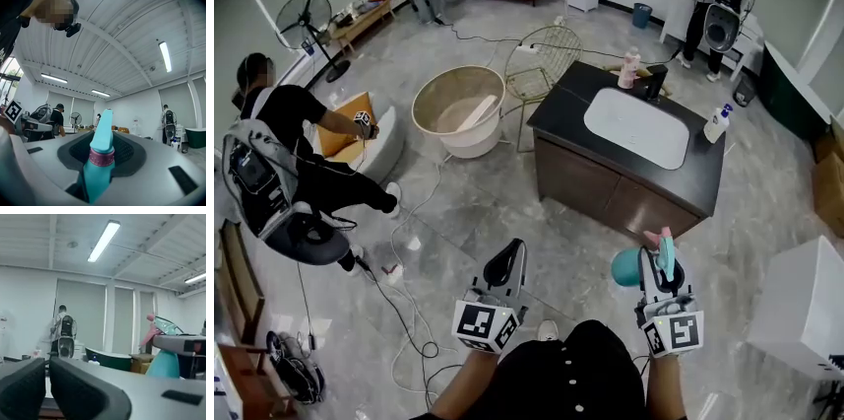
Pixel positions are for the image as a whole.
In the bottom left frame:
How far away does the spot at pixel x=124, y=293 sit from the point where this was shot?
166.1 in.
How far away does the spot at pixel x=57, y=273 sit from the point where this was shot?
129.2 in.
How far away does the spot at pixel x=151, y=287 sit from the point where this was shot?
180.1 in.
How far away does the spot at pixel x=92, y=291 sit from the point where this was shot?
149.3 in.
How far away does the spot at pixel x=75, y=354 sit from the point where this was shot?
113.7 in.
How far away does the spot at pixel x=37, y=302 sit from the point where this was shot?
118.7 in.
